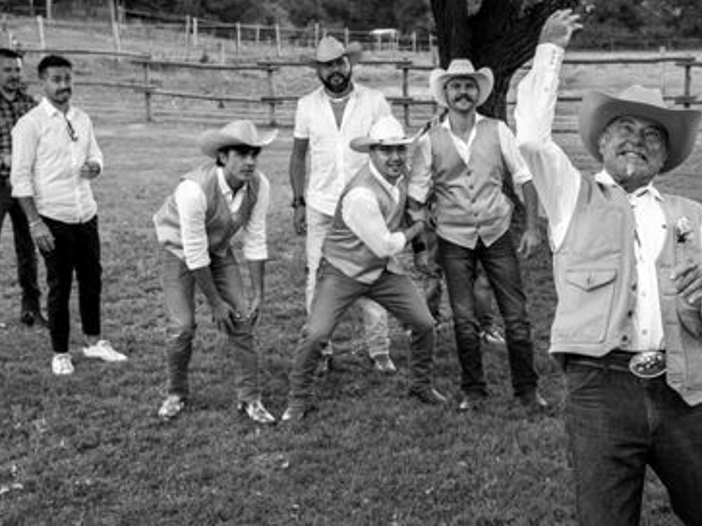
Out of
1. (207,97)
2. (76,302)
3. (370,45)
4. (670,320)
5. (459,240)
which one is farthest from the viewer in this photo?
(370,45)

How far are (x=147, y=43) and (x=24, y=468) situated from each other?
154ft

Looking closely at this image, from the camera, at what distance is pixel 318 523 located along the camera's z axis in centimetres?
524

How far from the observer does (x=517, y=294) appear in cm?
661

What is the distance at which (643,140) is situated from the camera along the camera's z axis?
3.70 metres

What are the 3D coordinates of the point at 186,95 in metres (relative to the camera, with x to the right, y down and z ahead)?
(-3.85, -3.91, 25.81)

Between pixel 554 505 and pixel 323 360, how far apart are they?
107 inches

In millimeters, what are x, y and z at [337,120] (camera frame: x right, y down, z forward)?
(-89, -932, 7240)

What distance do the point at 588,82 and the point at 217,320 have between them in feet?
124

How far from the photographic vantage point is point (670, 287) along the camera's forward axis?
11.4 feet

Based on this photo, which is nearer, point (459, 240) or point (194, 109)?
point (459, 240)

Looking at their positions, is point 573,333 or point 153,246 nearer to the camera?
point 573,333

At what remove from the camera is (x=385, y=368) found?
764 cm

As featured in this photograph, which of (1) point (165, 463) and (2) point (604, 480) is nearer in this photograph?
(2) point (604, 480)

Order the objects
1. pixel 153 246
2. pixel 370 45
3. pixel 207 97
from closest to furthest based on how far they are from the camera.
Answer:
pixel 153 246
pixel 207 97
pixel 370 45

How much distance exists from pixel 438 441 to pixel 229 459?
121 cm

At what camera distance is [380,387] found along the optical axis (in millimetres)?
7285

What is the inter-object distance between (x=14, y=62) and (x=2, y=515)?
4.01 metres

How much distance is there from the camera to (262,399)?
7.12 m

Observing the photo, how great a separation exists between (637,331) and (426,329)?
126 inches

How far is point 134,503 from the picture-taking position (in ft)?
18.0

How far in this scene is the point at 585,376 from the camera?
142 inches

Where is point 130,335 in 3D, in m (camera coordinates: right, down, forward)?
(-1.74, 0.57, 8.57)
